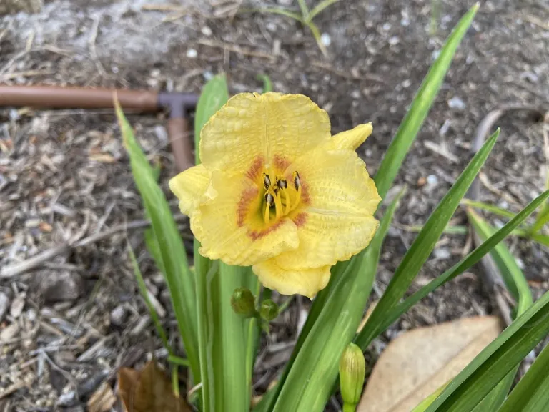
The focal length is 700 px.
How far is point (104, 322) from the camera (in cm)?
36.4
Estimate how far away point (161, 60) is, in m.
0.485
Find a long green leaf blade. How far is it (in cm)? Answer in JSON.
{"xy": [385, 177], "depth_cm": 32.0}
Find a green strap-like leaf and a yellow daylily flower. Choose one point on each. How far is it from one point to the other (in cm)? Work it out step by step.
Green strap-like leaf: at (217, 304), depth ≈ 30.0 cm
Yellow daylily flower: at (279, 190), depth ≈ 28.2 cm
Difference in the image plane ≈ 5.5 cm
Depth difference = 30.0 - 28.2 = 1.8 cm
Straight-line distance = √(difference in the image plane² + depth difference²) = √(5.5² + 1.8²) = 5.8 cm
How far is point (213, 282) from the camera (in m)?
0.302
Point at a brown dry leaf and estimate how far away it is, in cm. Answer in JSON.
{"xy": [425, 362], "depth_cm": 35.0}
